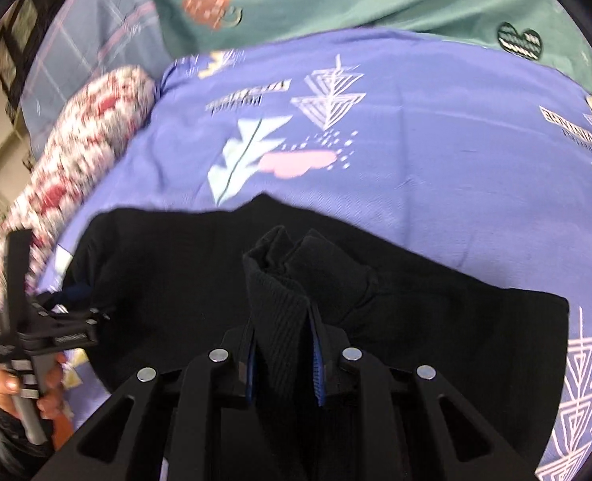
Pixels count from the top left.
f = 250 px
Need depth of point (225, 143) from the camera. 12.5 inches.
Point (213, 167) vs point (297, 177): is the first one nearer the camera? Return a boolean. False
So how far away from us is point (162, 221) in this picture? 9.4 inches.
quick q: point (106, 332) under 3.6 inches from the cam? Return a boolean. False
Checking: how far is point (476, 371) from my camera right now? 4.1 inches.
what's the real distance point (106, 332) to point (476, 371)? 12.6 inches.
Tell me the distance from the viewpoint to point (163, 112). 18.2 inches.
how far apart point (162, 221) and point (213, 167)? 4.1 inches.
